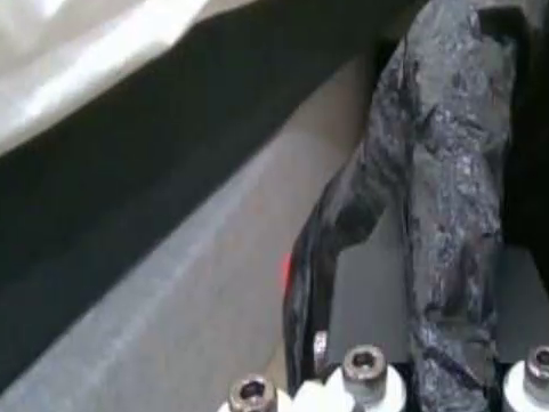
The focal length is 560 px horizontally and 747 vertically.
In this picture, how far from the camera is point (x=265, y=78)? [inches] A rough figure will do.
21 inches
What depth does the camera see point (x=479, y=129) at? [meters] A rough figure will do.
0.10 meters
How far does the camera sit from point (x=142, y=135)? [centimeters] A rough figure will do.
42 centimeters
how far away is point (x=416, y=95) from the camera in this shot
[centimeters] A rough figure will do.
11 centimeters
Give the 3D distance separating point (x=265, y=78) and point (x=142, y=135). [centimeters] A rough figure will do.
15 centimeters
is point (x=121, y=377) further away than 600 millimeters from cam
no
